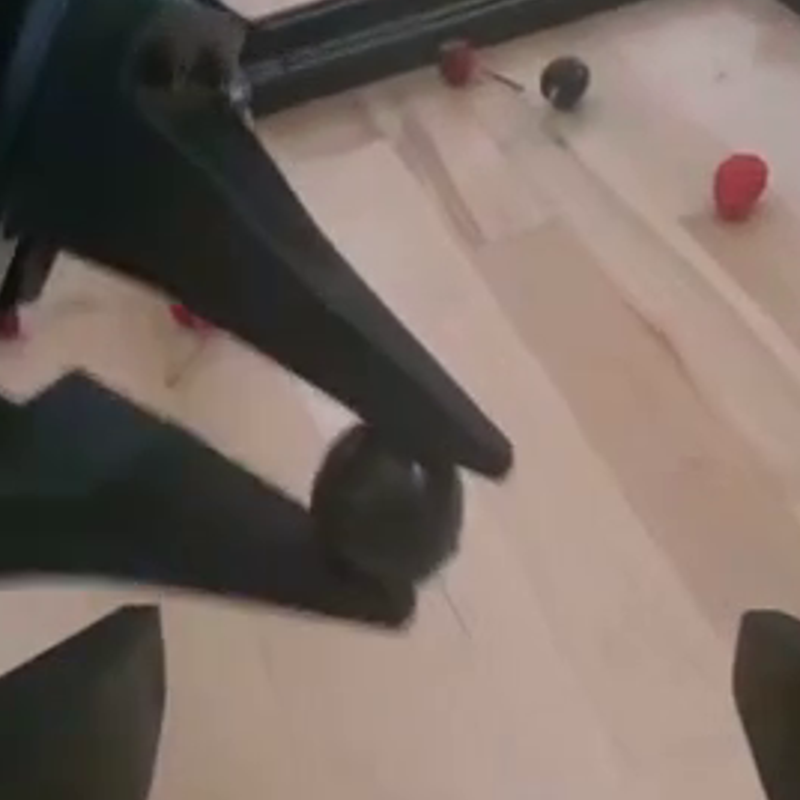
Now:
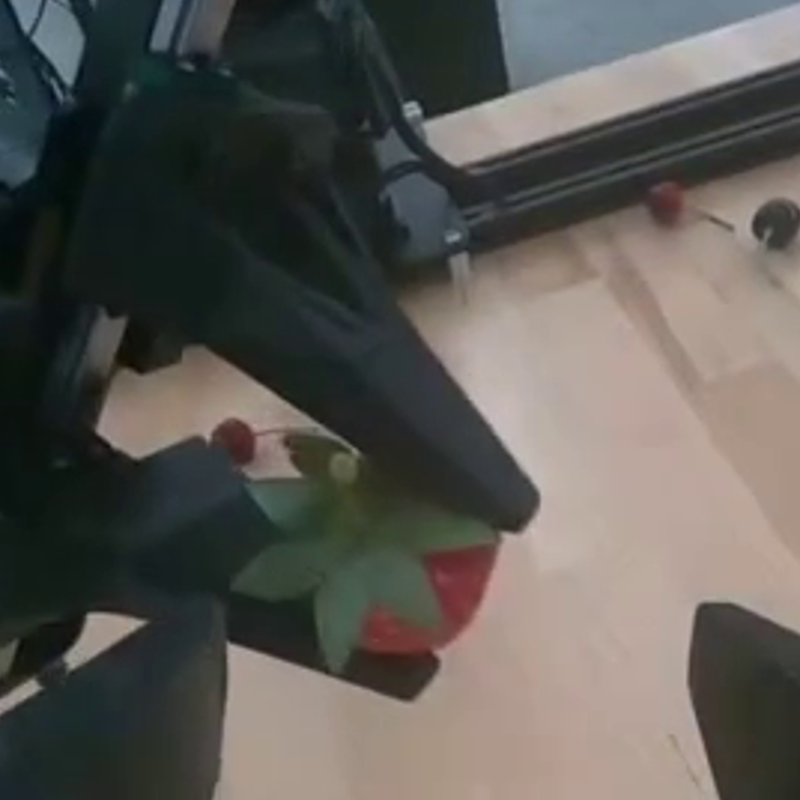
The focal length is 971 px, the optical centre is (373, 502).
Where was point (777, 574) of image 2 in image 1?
[551, 427]
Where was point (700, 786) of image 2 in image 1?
[469, 636]
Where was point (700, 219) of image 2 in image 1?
[489, 79]
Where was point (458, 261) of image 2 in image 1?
[240, 119]
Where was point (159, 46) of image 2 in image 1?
moved
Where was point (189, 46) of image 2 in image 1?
moved
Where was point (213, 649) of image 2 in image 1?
on the gripper
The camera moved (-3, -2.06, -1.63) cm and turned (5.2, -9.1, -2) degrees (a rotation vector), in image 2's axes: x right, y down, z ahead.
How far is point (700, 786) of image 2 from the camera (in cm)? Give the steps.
Match in image 1: (469, 636)
Lens distortion: small
Without the rotation = (469, 636) rotated by (-5.2, 9.1, 2) degrees = (625, 739)
Disparity in x = 625 - 700 = -75 px
Pixels from centre = 625 - 373 = 252 px
Depth = (focal length · move right - pixels from centre · move ahead) / disparity = (971 · (-3) - 252 · (-1.63)) / (-75) = (-2913 - (-410.76)) / (-75) = -2502.24 / (-75) = 33.4 cm
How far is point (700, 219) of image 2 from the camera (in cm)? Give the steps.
Match in image 1: (489, 79)
Lens distortion: small
Without the rotation = (489, 79) rotated by (-5.2, 9.1, 2) degrees = (656, 175)
Disparity in x = 656 - 700 = -44 px
Pixels from centre = 656 - 373 = 283 px
Depth = (focal length · move right - pixels from centre · move ahead) / disparity = (971 · (-3) - 283 · (-1.63)) / (-44) = (-2913 - (-461.29)) / (-44) = -2451.71 / (-44) = 55.7 cm
